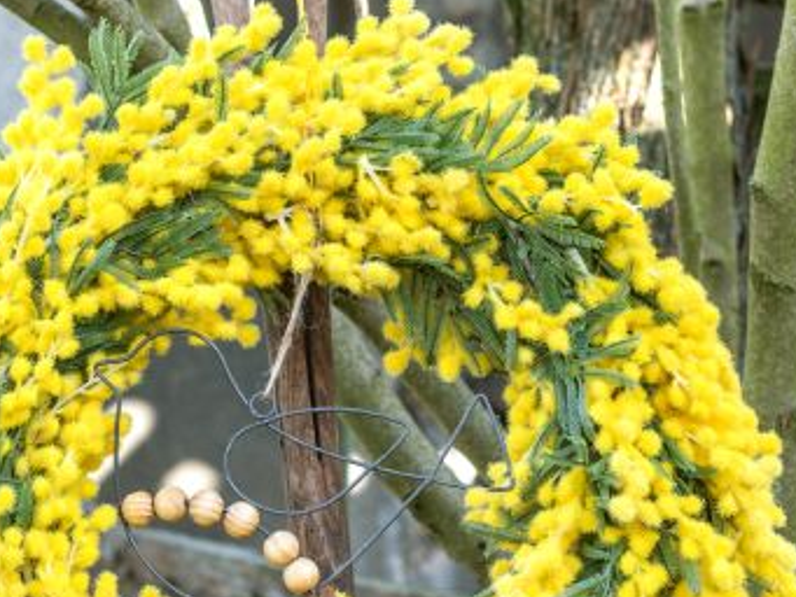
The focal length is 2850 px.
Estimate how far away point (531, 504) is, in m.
0.898
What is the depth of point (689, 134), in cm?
113.3
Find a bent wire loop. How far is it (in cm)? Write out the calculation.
Location: (278, 432)
Opposite edges: (115, 446), (512, 483)
Size in pixels = sqrt((512 - 115)^2 + (483 - 446)^2) = 399 px
Real size: about 13.1 cm
Distance = focal length * real size / size in pixels = 2850 * 13.1 / 399 = 93.6 cm
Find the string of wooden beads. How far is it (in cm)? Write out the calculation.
Location: (232, 528)
Opposite edges: (134, 490), (318, 567)
Size in pixels = sqrt((318 - 134)^2 + (567 - 490)^2) = 199 px
Real size: about 6.4 cm
Distance = focal length * real size / size in pixels = 2850 * 6.4 / 199 = 91.7 cm
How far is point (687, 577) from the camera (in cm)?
86.1
